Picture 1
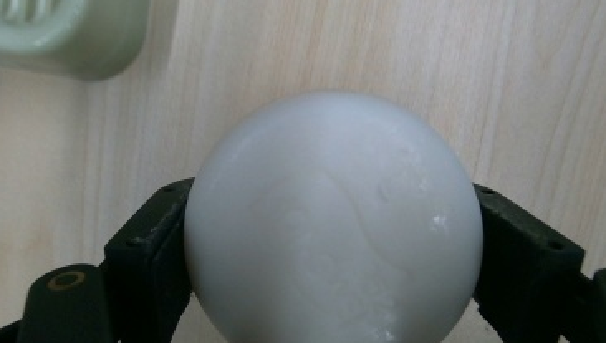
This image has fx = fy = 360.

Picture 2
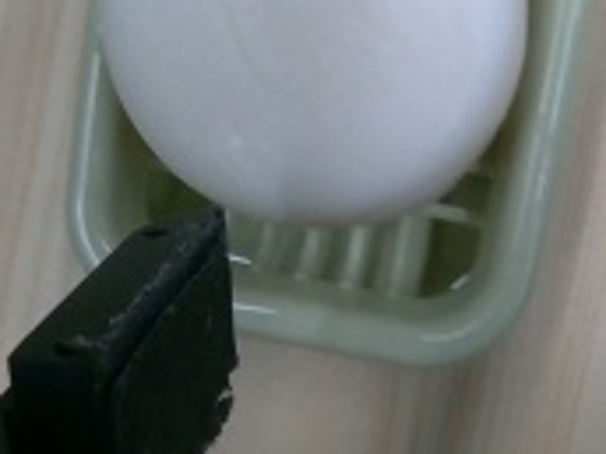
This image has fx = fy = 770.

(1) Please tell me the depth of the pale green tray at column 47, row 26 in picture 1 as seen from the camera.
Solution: It's roughly 9.5 cm from the lens.
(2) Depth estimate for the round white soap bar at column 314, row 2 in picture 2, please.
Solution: Roughly 11.2 cm.
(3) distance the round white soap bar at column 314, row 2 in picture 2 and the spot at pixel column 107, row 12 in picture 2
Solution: Estimated: 3.3 cm.
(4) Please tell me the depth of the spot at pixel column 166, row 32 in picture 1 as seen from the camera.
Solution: The spot at pixel column 166, row 32 in picture 1 sits about 12.8 cm away.
